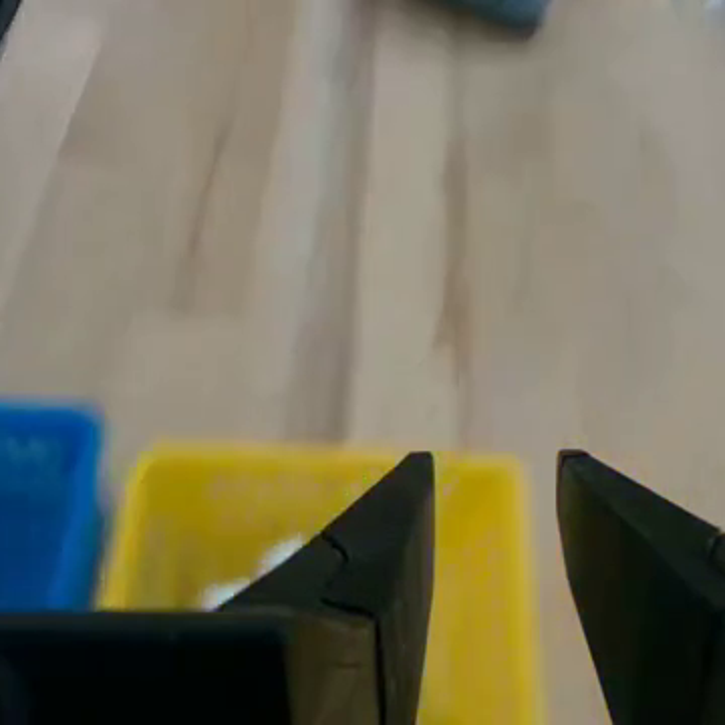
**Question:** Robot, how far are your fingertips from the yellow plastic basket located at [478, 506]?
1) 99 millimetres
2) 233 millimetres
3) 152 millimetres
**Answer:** 1

